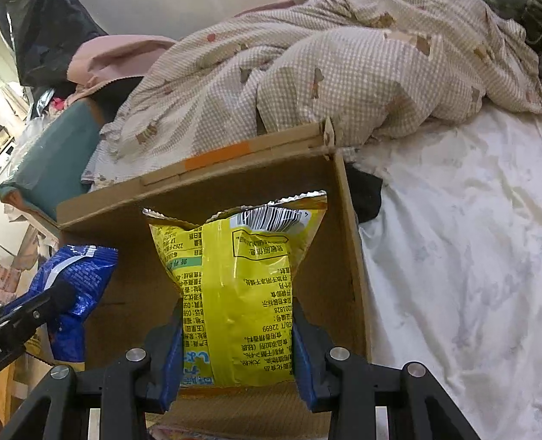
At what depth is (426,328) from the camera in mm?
204

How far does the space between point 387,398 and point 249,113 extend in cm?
42.0

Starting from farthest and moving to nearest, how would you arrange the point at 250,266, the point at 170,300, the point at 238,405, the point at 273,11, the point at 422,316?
the point at 273,11 → the point at 170,300 → the point at 422,316 → the point at 238,405 → the point at 250,266

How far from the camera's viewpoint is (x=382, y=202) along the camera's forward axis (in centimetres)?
30.1

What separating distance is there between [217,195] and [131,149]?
19.66 inches

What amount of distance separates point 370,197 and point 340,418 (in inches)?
11.11

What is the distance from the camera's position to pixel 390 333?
0.215 metres

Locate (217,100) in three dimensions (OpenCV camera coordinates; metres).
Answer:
(-0.089, -0.214, 0.428)

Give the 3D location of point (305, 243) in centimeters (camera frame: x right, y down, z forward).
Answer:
(1.6, 1.0, 11.9)

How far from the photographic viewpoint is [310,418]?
0.480 feet

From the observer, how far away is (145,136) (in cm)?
55.1

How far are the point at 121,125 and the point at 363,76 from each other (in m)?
0.671

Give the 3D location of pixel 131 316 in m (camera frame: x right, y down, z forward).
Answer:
(-0.173, 0.120, 0.281)

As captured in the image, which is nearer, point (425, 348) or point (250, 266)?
point (250, 266)

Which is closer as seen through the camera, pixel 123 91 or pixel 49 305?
pixel 49 305

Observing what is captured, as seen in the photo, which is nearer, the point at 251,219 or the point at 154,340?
the point at 154,340

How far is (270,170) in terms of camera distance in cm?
17.6

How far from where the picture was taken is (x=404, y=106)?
11.65 inches

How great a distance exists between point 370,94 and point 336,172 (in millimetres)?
201

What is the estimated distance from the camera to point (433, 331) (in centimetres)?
19.9

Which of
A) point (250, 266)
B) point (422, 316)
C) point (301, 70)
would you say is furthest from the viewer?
point (301, 70)

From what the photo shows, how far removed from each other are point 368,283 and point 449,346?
11.0 cm

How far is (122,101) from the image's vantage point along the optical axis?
74.7 cm
